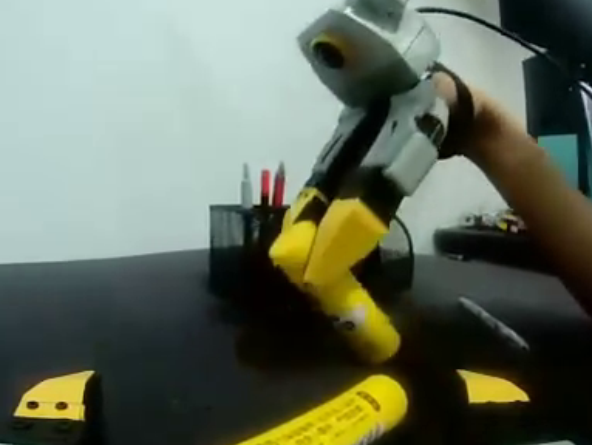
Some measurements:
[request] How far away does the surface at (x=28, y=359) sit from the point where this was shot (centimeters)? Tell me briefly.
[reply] The surface at (x=28, y=359) has a depth from the camera of 15.3 centimeters.
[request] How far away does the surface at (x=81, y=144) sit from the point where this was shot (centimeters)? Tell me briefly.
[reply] The surface at (x=81, y=144) has a depth from the camera of 47.2 centimeters.
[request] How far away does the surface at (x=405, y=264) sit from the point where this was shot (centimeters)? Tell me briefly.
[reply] The surface at (x=405, y=264) has a depth from the camera of 41.9 centimeters.
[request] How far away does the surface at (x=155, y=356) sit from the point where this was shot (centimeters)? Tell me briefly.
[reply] The surface at (x=155, y=356) has a depth from the camera of 19.7 centimeters.
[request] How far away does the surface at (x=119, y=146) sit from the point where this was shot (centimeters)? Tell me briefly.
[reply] The surface at (x=119, y=146) has a depth from the camera of 52.1 centimeters.
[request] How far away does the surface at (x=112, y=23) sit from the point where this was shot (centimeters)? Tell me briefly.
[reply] The surface at (x=112, y=23) has a depth from the camera of 46.9 centimeters.
